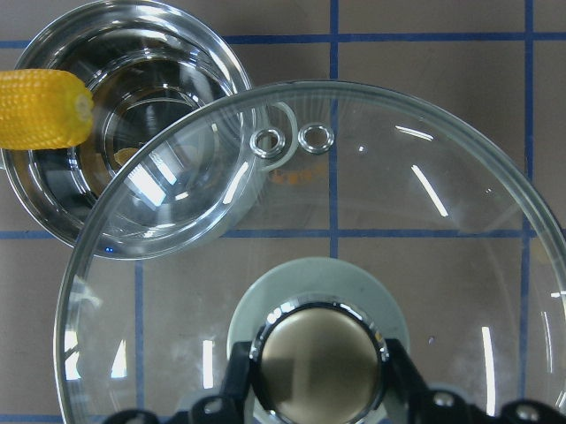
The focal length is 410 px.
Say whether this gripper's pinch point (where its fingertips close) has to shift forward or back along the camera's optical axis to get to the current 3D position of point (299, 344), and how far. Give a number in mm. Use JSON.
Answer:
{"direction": "back", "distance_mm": 21}

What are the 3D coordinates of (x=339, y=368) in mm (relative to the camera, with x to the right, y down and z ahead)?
(17, 53, 135)

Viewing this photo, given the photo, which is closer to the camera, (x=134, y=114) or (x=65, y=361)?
(x=65, y=361)

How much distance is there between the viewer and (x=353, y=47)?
1.622 ft

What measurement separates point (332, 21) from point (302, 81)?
333 mm

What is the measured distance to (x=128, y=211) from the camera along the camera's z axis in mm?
217

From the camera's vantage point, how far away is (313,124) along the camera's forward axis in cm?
22.0

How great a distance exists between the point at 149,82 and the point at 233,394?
0.403m

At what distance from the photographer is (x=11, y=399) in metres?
0.521

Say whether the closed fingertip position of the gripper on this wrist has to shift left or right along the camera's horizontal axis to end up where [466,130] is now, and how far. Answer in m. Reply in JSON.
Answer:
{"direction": "right", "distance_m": 0.078}

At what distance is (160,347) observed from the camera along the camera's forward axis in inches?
8.61

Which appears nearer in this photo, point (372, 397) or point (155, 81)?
point (372, 397)

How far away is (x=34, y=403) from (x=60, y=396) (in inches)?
16.82

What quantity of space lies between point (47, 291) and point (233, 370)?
0.480m

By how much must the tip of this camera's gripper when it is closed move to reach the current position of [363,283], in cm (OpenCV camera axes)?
(1.9, -3.0, 0.5)

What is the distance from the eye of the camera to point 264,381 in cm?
13.7

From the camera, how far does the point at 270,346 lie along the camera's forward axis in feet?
0.455

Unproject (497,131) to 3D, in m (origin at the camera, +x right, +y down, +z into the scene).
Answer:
(0.253, -0.095, 0.494)

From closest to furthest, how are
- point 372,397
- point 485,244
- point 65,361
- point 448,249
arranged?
point 372,397
point 65,361
point 485,244
point 448,249

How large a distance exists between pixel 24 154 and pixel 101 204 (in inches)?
9.55

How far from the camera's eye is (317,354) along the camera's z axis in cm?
13.7

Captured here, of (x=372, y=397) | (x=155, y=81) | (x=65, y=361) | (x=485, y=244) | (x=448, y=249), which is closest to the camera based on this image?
(x=372, y=397)

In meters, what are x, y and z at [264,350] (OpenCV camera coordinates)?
(-0.008, 0.048, 0.139)

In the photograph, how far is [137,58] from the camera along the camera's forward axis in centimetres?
42.0

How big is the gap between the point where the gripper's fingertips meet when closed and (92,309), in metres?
0.119

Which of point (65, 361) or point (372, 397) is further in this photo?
point (65, 361)

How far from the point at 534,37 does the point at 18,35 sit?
632mm
